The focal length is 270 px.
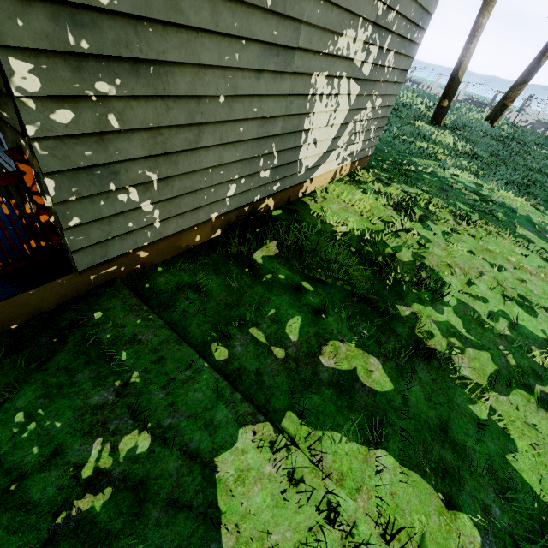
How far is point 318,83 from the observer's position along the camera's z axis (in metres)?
4.11

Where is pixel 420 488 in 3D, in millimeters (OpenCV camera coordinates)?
(1223, 1786, 2281)

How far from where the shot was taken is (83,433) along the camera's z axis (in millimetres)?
2062

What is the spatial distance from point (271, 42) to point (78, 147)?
235cm

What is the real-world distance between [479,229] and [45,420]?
321 inches

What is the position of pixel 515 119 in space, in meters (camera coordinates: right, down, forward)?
(26.43, -16.89, 29.94)

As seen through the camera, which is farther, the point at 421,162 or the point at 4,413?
the point at 421,162

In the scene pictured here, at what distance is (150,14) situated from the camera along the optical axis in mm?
2025

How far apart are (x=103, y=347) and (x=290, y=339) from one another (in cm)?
187

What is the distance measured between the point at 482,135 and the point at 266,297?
21579mm

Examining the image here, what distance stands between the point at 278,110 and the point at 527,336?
4823 millimetres

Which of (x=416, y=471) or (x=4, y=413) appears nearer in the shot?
(x=4, y=413)

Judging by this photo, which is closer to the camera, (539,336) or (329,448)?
(329,448)

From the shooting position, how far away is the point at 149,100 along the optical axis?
93.0 inches

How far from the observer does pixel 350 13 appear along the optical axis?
3.83m

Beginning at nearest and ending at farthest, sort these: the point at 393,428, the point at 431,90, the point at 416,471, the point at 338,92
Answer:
the point at 416,471, the point at 393,428, the point at 338,92, the point at 431,90

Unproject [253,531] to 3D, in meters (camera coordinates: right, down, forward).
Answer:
(-0.14, 1.75, 1.86)

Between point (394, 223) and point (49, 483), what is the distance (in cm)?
622

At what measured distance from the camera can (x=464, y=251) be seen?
18.2ft

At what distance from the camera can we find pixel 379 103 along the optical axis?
638 cm

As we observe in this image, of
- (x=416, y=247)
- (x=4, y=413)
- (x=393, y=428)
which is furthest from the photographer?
(x=416, y=247)

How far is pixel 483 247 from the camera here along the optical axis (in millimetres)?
5871

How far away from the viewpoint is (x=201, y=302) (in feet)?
10.6
